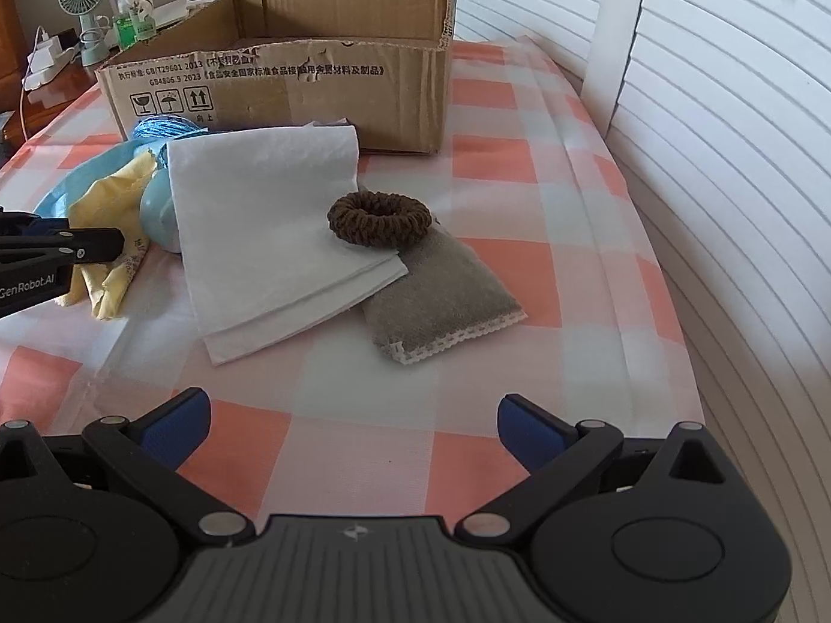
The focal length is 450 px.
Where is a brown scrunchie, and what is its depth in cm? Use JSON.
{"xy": [378, 219], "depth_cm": 19.8}
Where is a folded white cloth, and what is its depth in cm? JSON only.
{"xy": [269, 216], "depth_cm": 21.6}
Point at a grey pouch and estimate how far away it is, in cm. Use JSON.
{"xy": [443, 306], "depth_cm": 18.5}
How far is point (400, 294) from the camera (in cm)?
19.1
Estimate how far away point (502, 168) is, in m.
0.274
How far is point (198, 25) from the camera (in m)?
0.372
